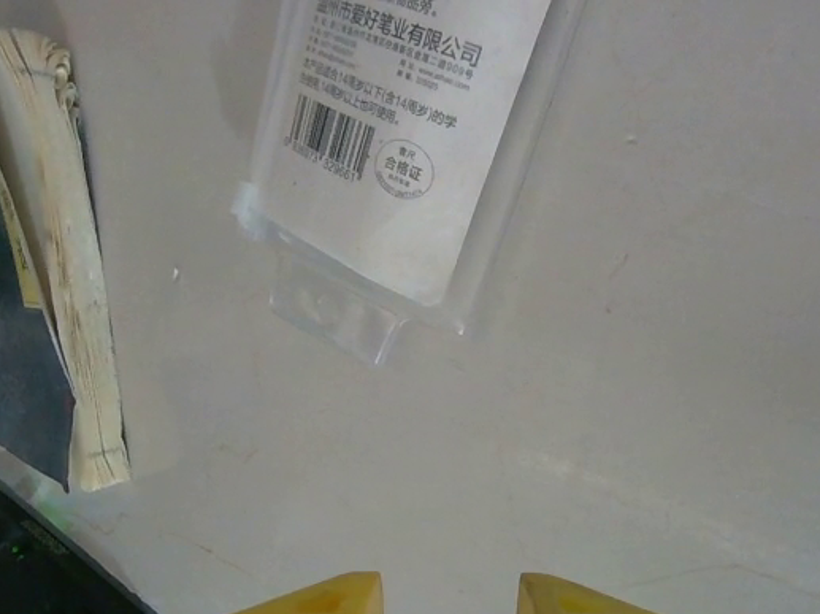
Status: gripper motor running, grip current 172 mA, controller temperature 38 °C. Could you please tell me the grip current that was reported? 172 mA
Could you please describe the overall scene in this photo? A clear plastic case with a white label printed in Chinese lies on a pale, slightly marked surface. A worn book or stack of paper with curled page edges is at the left, with a dark object in the lower left corner. Two yellow gripper tips show at the bottom edge.
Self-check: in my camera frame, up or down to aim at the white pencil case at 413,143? That's a move up.
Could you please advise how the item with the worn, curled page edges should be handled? Hold it gently and keep its pages together so that the worn edges don't tear.
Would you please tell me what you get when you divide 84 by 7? Dividing 84 by 7 gives 12.
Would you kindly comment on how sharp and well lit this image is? Dim and slightly soft
